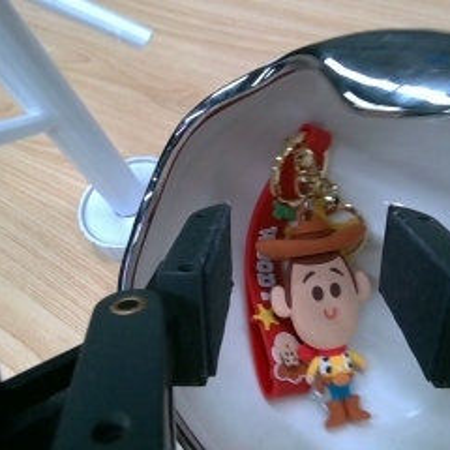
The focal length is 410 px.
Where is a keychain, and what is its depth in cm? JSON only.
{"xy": [306, 295], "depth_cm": 14.1}
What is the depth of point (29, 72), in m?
0.138
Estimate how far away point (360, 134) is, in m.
0.150
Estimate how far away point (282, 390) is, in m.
0.142
